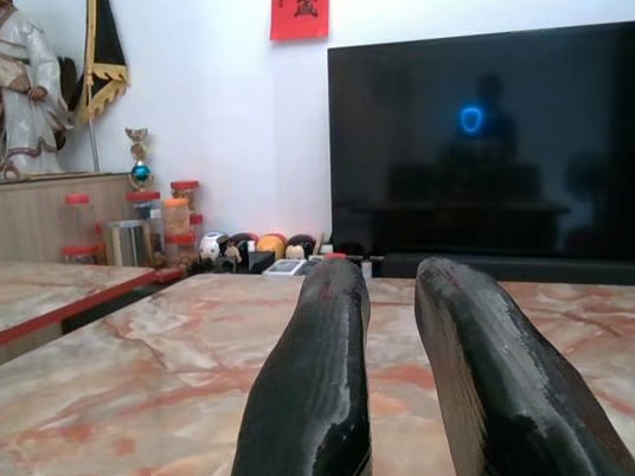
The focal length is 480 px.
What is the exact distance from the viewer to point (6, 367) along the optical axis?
559 mm

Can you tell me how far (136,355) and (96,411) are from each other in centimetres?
12.3

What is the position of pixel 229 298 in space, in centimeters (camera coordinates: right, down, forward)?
(-14.2, 9.9, 78.1)

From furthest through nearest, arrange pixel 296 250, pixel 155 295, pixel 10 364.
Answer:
1. pixel 296 250
2. pixel 155 295
3. pixel 10 364

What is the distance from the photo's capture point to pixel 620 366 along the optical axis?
18.39 inches

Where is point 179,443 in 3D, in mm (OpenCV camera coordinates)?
(-109, 164, 383)

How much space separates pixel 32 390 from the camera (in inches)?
19.56

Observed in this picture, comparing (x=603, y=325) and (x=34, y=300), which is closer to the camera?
(x=603, y=325)

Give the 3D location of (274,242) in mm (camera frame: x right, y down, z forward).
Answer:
(-146, 14, 1636)

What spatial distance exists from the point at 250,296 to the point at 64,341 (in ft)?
0.897

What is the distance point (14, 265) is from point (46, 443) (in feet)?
2.766

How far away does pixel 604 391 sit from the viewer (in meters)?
0.420

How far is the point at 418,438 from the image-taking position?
36.7cm

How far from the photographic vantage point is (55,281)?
0.953 meters

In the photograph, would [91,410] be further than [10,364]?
No

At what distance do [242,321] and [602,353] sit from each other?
1.456ft

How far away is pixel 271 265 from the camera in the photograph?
138.2cm

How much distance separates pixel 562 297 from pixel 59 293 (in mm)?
844

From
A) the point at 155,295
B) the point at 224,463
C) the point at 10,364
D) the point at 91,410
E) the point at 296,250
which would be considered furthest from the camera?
the point at 296,250

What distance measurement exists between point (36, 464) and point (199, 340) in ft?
0.792

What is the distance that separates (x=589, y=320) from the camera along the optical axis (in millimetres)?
595

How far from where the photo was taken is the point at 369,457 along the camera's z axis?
61 millimetres

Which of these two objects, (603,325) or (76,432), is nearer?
(76,432)
